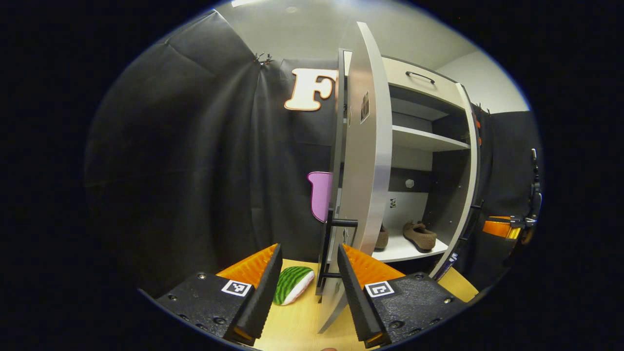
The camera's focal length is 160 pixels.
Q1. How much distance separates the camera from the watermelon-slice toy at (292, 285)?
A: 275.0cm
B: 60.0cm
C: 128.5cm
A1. B

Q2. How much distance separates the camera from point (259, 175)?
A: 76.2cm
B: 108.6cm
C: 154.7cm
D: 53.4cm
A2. A

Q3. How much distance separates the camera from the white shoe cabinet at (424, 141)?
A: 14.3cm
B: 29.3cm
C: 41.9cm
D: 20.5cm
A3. C

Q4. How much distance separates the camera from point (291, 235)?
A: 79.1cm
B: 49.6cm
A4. A

